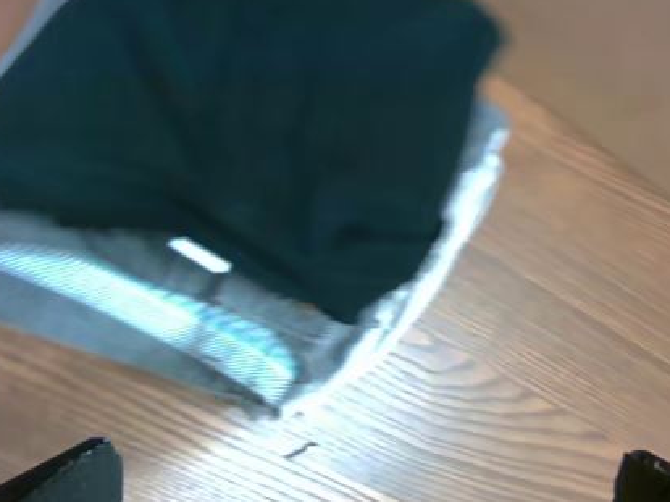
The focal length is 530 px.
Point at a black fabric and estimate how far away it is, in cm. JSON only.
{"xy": [242, 120], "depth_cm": 24.9}
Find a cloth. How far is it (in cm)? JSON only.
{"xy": [81, 284], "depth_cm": 27.5}
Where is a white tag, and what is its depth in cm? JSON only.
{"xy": [213, 263], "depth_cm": 24.7}
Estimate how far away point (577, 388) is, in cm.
45.5
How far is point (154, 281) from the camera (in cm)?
29.2
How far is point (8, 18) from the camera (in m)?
0.347
